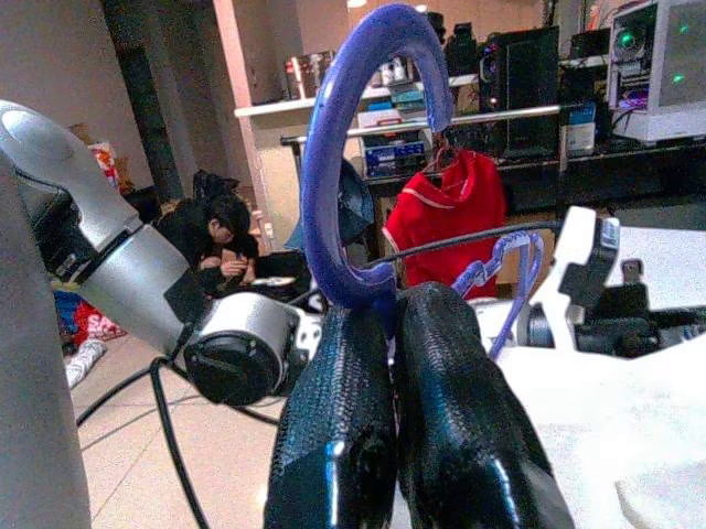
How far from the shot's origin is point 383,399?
6.4 centimetres

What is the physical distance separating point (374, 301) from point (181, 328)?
26.0 cm

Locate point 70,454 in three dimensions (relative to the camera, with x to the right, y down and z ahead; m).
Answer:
(-0.164, 0.113, 0.258)

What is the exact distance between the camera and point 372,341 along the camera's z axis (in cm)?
7.4

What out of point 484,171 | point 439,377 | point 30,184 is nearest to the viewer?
point 439,377

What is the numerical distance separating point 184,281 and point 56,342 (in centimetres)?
9.1

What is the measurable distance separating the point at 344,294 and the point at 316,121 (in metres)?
0.03

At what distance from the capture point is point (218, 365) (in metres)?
0.30

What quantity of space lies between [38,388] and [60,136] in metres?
0.16

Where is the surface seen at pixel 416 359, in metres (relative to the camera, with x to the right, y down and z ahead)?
(0.010, 0.016, 0.072)

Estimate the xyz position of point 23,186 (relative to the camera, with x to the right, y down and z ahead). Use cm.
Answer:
(-18.7, -4.2, 25.4)

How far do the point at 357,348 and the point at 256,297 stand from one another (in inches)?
10.70

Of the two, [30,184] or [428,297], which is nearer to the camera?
[428,297]

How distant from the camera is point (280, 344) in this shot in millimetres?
312

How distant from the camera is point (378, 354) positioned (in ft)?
0.24

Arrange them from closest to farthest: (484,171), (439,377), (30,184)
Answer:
(439,377)
(30,184)
(484,171)

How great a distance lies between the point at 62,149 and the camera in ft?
0.92

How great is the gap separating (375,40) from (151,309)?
281 millimetres

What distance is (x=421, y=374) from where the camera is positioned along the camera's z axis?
0.07 meters

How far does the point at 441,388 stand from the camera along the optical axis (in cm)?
6.3

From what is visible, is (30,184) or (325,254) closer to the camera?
(325,254)

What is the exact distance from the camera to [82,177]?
0.29 meters
